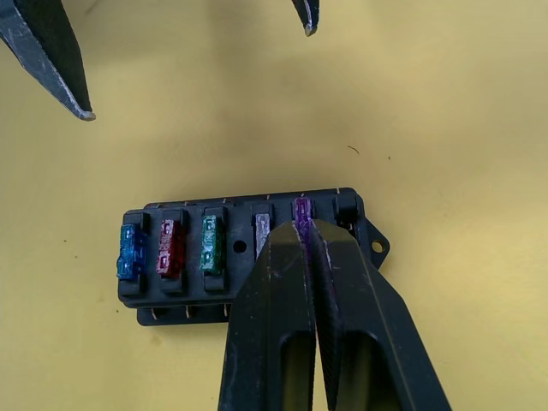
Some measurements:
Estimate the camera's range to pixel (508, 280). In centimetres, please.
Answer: 13.3 centimetres
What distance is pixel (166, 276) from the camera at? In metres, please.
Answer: 0.117 metres
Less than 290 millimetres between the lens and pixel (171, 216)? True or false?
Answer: true
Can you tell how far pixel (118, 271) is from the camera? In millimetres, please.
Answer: 119 millimetres
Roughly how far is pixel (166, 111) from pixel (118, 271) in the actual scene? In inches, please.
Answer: 3.4 inches
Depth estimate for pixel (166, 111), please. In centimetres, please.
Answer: 16.9 centimetres
